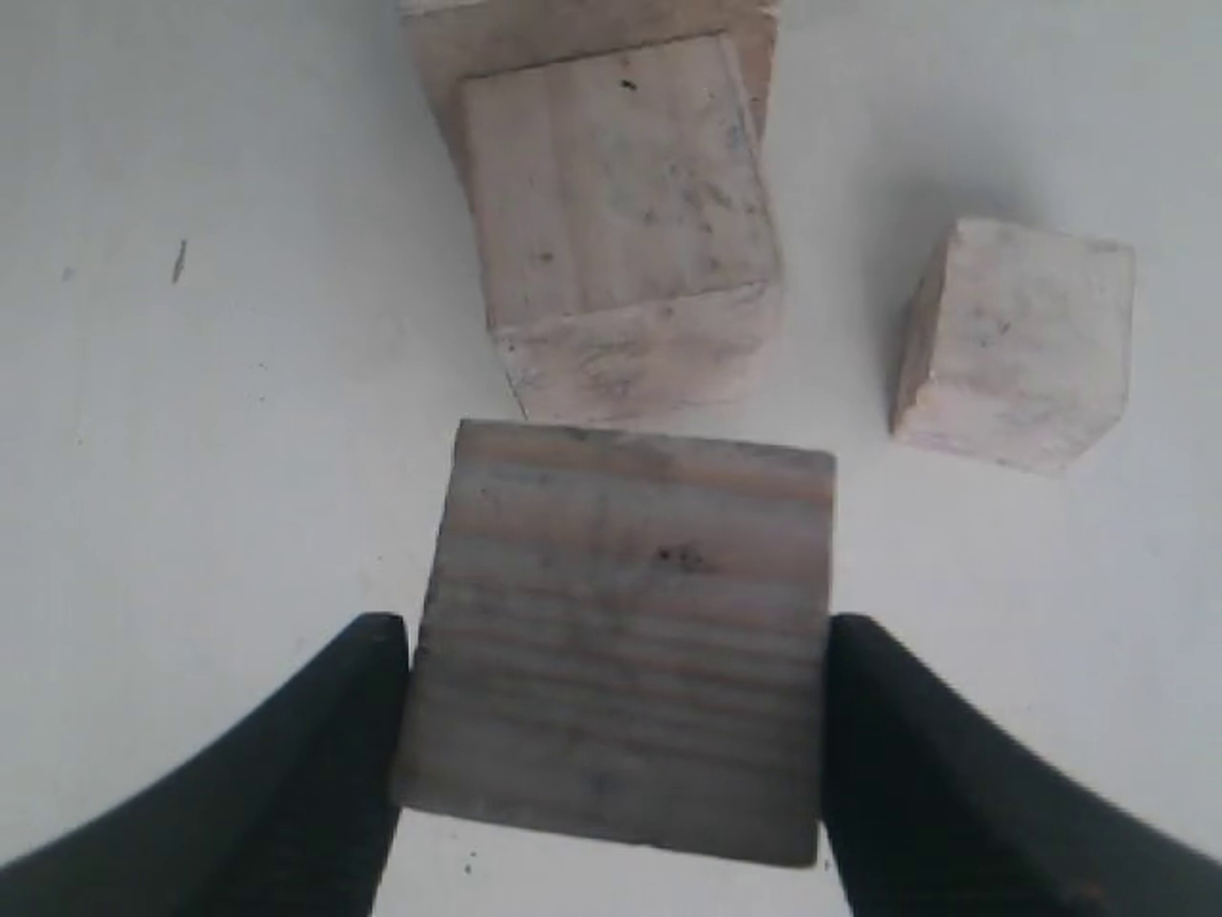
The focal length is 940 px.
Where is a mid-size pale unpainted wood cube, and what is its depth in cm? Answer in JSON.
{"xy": [1020, 325], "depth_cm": 19.8}
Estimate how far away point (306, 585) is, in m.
0.230
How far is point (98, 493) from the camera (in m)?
0.243
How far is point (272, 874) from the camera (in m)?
0.076
